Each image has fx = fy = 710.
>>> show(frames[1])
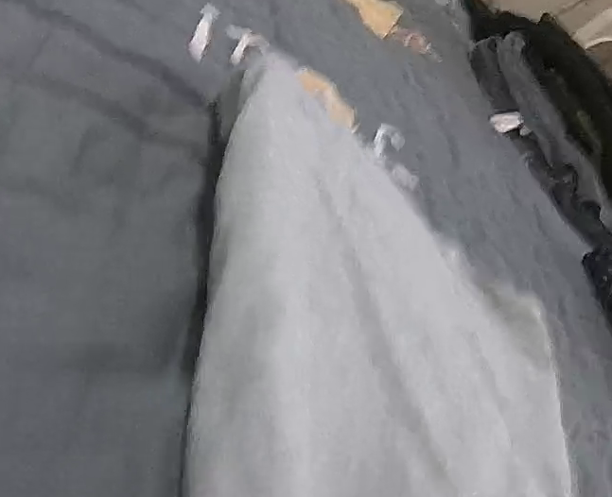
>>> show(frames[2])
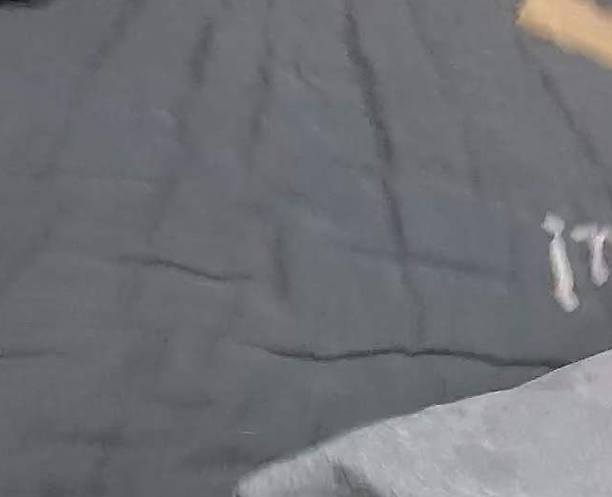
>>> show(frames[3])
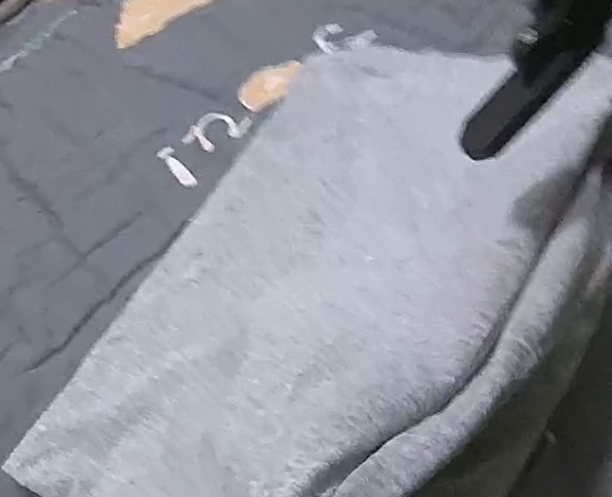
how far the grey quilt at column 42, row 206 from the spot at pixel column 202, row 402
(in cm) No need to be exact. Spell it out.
thirty-four centimetres
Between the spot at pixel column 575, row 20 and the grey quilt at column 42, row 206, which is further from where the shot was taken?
the grey quilt at column 42, row 206
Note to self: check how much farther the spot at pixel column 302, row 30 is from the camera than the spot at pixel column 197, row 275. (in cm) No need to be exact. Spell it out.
twenty-four centimetres
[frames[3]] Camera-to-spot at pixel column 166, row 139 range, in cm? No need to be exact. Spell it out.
fifty-five centimetres
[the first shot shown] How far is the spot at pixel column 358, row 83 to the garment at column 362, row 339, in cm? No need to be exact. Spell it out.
thirty-five centimetres
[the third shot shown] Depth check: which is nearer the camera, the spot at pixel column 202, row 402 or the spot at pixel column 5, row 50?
the spot at pixel column 202, row 402
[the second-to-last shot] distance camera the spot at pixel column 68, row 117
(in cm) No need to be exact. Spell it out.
thirty-seven centimetres
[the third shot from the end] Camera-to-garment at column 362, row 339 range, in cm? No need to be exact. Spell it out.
twenty-five centimetres
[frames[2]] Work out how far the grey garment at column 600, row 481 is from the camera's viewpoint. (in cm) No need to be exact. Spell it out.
twenty-three centimetres
